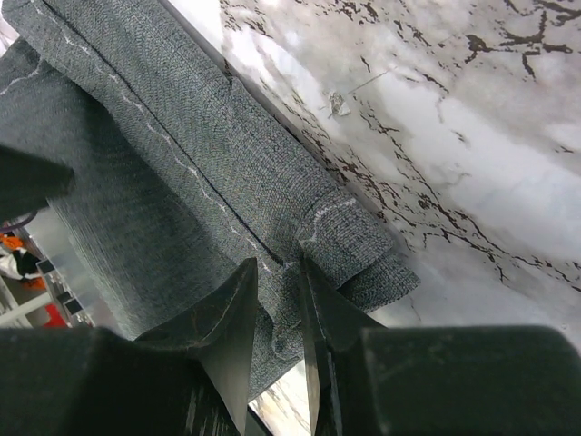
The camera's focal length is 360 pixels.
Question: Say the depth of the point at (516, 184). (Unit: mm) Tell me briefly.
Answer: The z-distance from the camera to the point at (516, 184) is 88 mm.

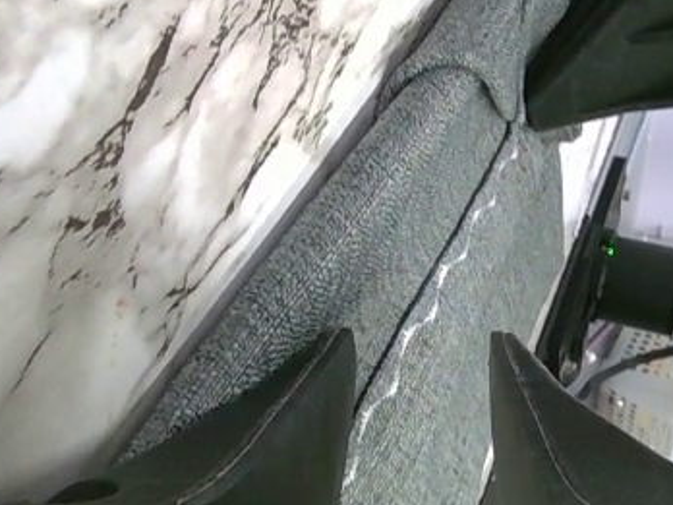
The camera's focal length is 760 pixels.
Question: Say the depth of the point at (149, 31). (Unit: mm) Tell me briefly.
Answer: The z-distance from the camera to the point at (149, 31) is 92 mm.

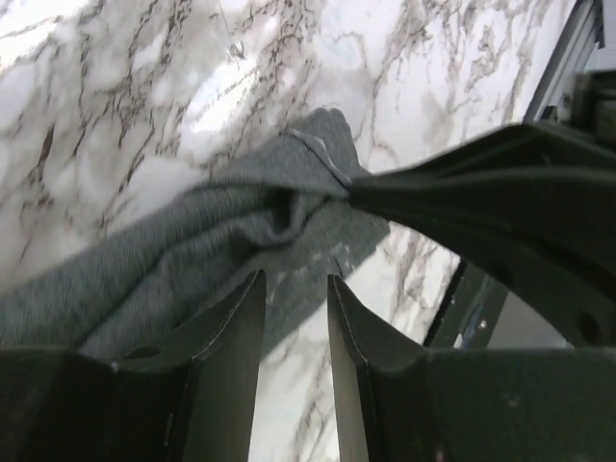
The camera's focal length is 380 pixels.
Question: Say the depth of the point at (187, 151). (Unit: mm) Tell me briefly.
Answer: The z-distance from the camera to the point at (187, 151) is 159 mm.

